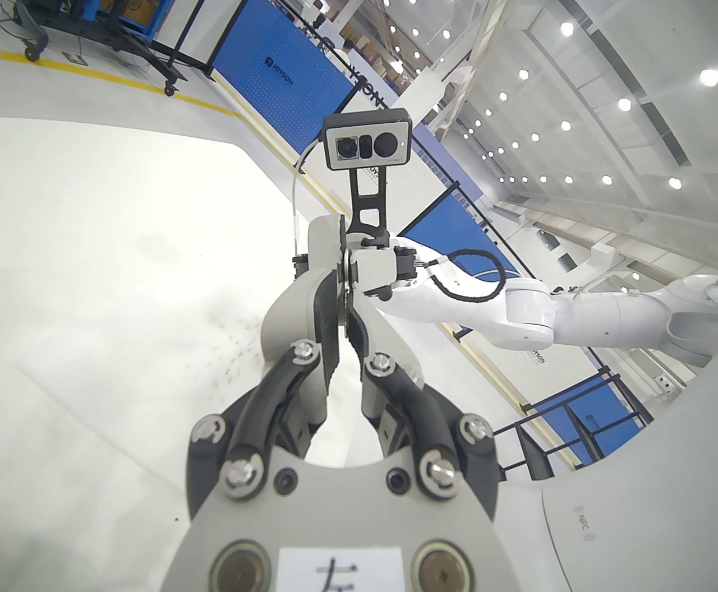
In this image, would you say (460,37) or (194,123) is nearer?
(194,123)

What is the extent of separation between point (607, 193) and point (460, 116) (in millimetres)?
3288

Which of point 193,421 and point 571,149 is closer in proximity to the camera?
point 193,421

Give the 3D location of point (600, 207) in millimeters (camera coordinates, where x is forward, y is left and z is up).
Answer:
(5033, -5037, 1785)

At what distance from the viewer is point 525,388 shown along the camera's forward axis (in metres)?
3.77

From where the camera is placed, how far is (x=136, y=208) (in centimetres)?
33.4

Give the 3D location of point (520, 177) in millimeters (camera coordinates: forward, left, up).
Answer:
(5930, -3925, 2716)

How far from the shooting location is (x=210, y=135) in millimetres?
2065

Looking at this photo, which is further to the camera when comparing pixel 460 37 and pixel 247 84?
pixel 460 37

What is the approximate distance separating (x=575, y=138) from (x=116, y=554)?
662.5 centimetres

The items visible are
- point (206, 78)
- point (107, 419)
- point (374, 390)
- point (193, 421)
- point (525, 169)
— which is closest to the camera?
point (374, 390)

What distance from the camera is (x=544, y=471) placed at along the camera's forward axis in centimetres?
162.7

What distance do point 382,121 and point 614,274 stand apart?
6525mm

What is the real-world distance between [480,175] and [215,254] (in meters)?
7.27

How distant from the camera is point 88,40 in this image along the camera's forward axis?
1574 millimetres

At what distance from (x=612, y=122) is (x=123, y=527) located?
596.7cm

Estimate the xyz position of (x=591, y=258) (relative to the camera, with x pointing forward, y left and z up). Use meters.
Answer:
(4.714, -4.489, 0.709)

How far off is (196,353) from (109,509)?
0.478 feet

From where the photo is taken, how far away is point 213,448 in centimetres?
6.9

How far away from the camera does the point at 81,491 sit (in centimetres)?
16.5

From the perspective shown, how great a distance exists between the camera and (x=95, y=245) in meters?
0.27

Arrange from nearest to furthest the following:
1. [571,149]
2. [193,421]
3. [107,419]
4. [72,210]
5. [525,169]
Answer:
[107,419] → [193,421] → [72,210] → [571,149] → [525,169]

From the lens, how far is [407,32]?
203.24 inches
